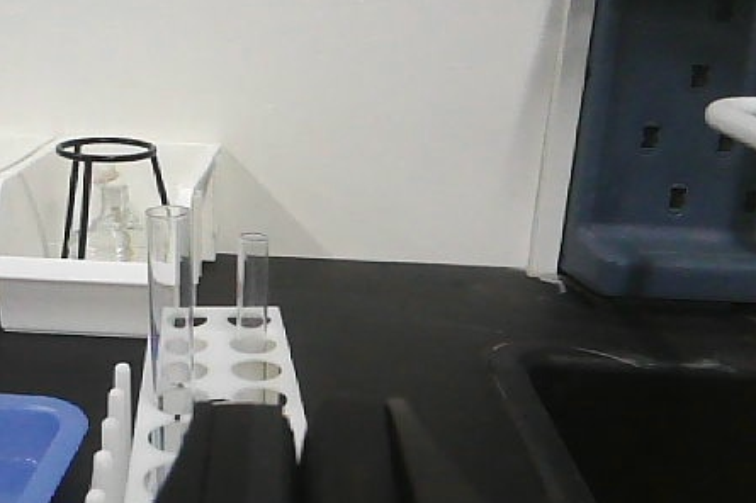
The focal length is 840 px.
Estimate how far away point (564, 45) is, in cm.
77.1
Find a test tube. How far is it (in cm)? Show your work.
Pixel: (172, 291)
Edge pixels: (169, 206), (174, 413)
Apparent size = √((174 − 169)² + (413 − 206)²) = 207 px
Real size ≈ 8.6 cm
Depth = focal length × real size ÷ apparent size = 840 × 8.6 ÷ 207 = 34.9 cm
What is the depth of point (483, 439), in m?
0.527
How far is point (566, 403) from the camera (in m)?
0.638
